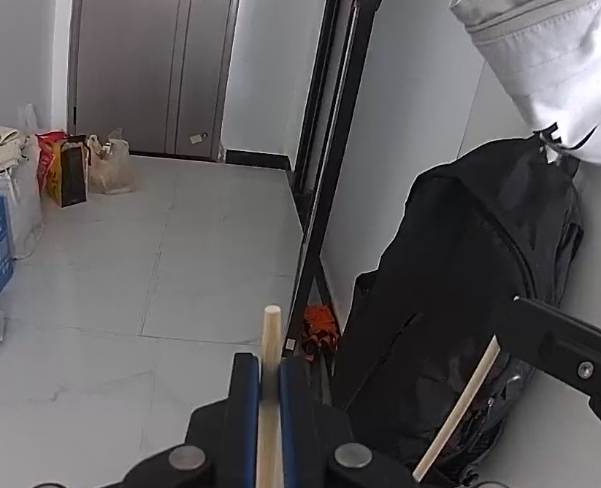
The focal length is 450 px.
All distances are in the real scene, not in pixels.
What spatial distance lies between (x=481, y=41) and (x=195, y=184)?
1.91 meters

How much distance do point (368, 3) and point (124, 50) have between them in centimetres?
175.9

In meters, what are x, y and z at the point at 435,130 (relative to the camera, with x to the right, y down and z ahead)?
(0.256, -0.213, 0.803)

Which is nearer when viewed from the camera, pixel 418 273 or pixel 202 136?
pixel 418 273

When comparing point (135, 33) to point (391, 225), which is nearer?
point (391, 225)

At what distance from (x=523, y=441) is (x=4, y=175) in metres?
1.37

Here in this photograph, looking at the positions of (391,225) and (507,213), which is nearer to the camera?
(507,213)

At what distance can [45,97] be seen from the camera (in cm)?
196.3

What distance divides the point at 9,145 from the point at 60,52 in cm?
117.9

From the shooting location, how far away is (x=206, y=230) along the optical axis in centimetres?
172.3

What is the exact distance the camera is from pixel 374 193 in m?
1.11

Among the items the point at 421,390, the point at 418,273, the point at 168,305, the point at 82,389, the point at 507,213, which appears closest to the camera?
the point at 507,213

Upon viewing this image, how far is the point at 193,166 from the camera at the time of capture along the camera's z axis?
230.1cm

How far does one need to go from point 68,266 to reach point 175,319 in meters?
0.43

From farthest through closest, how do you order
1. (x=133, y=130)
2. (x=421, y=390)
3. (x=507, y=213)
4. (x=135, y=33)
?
(x=133, y=130) > (x=135, y=33) > (x=421, y=390) > (x=507, y=213)

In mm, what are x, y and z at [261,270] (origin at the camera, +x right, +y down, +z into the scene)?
(-135, 93, 1546)

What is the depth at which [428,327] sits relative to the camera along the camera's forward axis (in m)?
0.46

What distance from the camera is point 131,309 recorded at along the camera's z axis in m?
1.23

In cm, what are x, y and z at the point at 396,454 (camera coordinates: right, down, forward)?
(12.0, 25.1, 49.3)

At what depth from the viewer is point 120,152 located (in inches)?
72.46

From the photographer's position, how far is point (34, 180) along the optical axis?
4.272 feet

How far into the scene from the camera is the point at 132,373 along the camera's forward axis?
1018 millimetres

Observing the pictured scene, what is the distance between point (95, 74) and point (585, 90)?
2372mm
